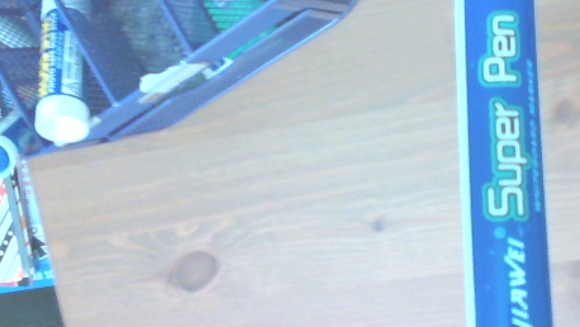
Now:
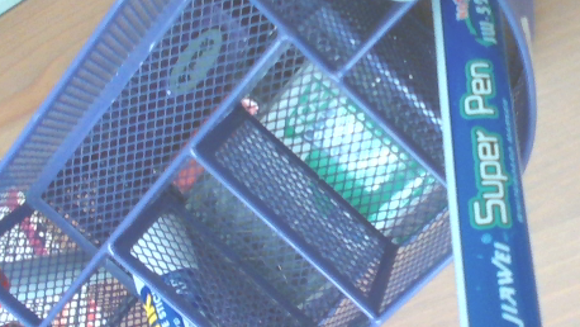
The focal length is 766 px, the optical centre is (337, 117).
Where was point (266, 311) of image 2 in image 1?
[128, 65]
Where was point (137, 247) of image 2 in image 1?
out of view
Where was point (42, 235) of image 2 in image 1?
out of view
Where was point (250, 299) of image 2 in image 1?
[119, 53]
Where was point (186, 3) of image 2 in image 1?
out of view
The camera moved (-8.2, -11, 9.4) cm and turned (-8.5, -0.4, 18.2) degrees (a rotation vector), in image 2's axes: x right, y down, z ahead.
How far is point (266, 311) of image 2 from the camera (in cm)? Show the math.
Same point in image 1: (128, 65)
Lens distortion: small
Without the rotation = (128, 65) rotated by (8.5, 0.4, -18.2) degrees = (107, 20)
Shift in y = 20 − 311 = -291 px
Pixels from centre = 20 − 117 = -97 px
Depth = (focal length × move down − pixels from centre × move ahead) ÷ shift = (766 × (-11) − (-97) × 9.4) ÷ (-291) = (-8426 − (-911.8)) ÷ (-291) = -7514.2 ÷ (-291) = 25.8 cm
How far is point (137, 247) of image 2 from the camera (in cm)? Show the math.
Same point in image 1: out of view, so can't triangulate
Estimated depth ≈ 23.6 cm
